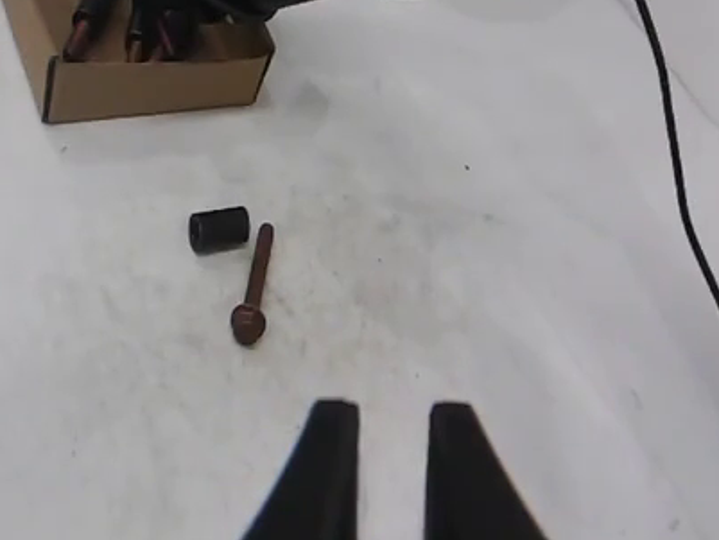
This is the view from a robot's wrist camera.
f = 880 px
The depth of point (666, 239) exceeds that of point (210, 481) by 22.0 cm.
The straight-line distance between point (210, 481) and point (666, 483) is 23.6 cm.
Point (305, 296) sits 45.5 cm from the camera.
